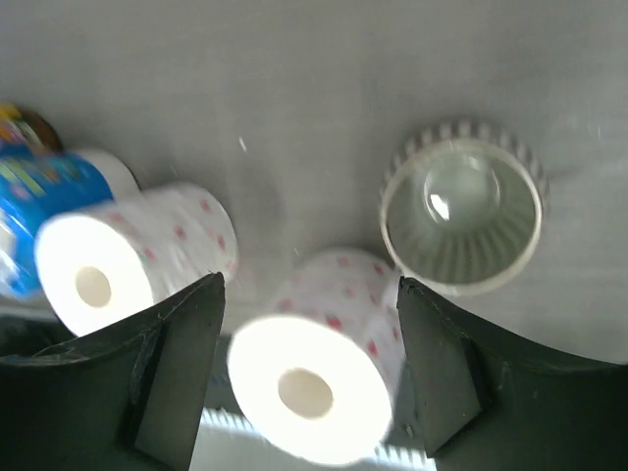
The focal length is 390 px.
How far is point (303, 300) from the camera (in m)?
0.240
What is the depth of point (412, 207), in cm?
27.8
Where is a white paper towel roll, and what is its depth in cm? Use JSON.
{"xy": [315, 365], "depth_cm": 22.9}
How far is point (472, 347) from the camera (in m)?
0.077
